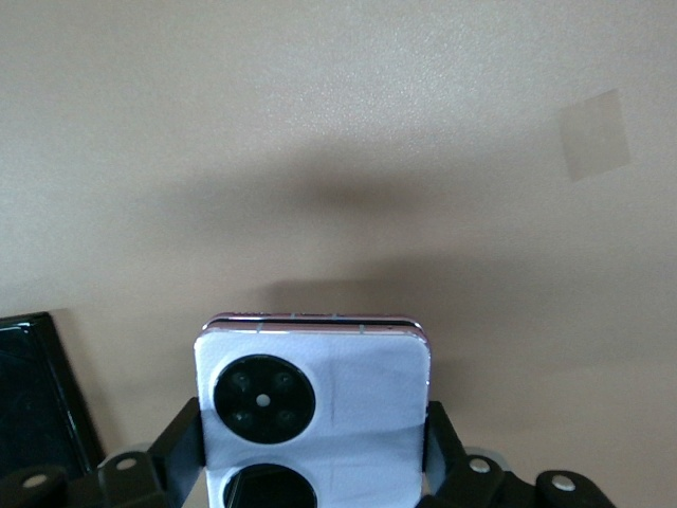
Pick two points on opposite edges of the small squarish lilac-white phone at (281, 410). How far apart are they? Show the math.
True span ≈ 7.2 cm
Endpoints: (201, 410), (425, 410)
Span in pixels = 425 - 201 = 224 px
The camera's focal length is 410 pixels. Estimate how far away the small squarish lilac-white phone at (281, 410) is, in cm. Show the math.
Distance from the camera = focal length · true span / span in pixels = 410 · 7.2 / 224 = 13.2 cm
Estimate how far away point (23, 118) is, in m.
0.173
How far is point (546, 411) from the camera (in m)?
0.193
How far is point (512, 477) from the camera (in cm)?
10.9
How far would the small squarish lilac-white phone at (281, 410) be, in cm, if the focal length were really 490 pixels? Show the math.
Distance from the camera = focal length · true span / span in pixels = 490 · 7.2 / 224 = 15.8 cm
